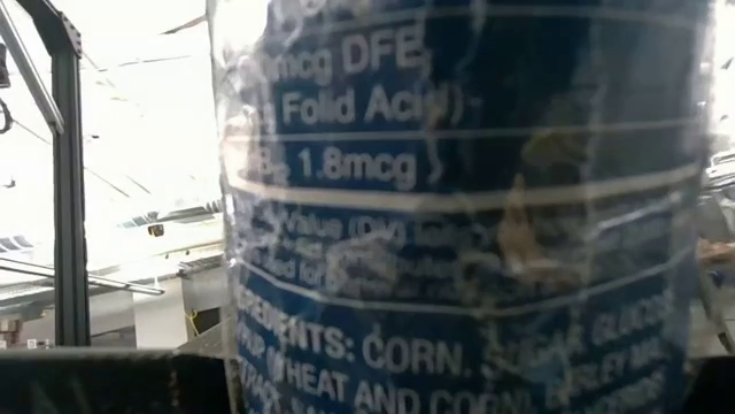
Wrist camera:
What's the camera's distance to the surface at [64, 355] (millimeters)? Depth: 35 millimeters.
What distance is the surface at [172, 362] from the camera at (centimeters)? Approximately 4 centimeters.
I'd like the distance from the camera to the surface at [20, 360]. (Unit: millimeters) Somewhere near 35 millimeters.
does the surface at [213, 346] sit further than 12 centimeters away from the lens No.
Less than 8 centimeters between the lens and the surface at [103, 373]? Yes.
